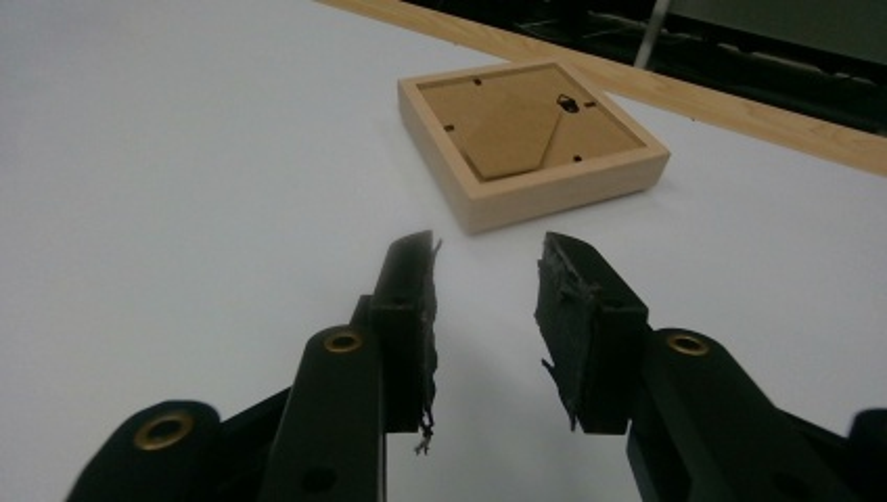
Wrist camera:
**Tell me if the box seen at (x=534, y=149) would slide into a 0.2m opening without touching the sides. Return a boolean.**
true

**Let me know the depth of the box seen at (x=534, y=149). (Unit: meters) Roughly is fine.**
0.24m

